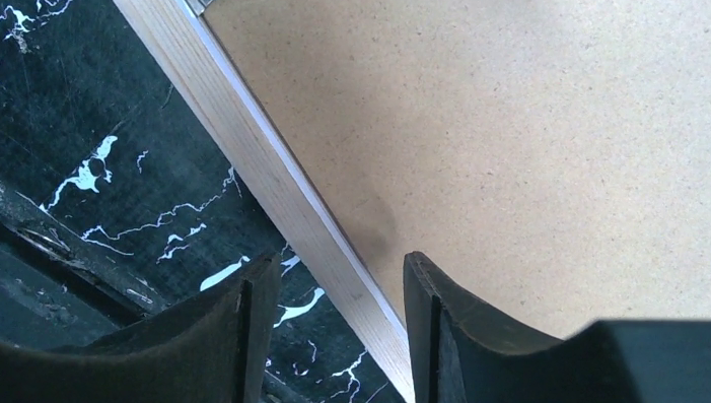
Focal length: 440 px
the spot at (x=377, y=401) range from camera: 220 millimeters
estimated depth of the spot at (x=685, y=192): 161 millimeters
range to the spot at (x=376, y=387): 216 millimeters
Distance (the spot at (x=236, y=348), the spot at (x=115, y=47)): 107 millimeters
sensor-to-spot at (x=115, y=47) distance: 143 millimeters
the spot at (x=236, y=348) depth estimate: 96 millimeters
